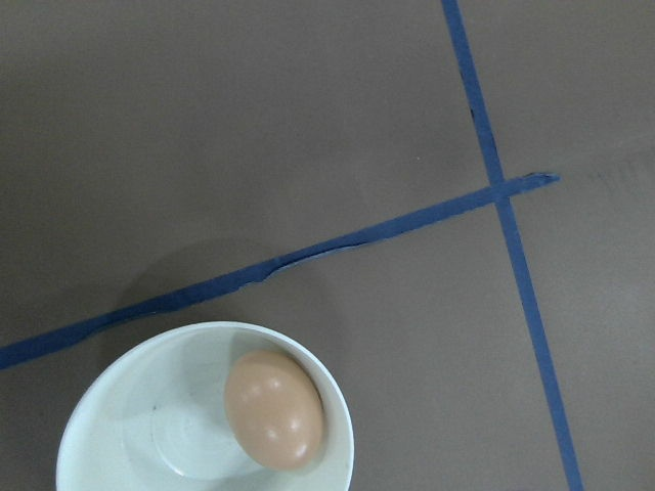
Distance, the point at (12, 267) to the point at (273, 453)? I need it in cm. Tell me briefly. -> approx 14.7 centimeters
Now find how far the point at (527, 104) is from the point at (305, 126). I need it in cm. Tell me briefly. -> Roughly 13.4 centimeters in a straight line.
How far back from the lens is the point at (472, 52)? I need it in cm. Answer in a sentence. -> It's 26.9 centimeters away.
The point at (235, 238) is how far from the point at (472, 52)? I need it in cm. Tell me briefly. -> approx 16.9 centimeters
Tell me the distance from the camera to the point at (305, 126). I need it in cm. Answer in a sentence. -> That's 24.8 centimeters.
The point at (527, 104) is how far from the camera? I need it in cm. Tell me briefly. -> Somewhere near 27.9 centimeters.
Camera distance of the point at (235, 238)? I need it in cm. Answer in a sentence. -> That's 24.2 centimeters.
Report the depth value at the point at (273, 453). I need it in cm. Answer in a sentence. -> The camera is 21.4 centimeters from the point at (273, 453).
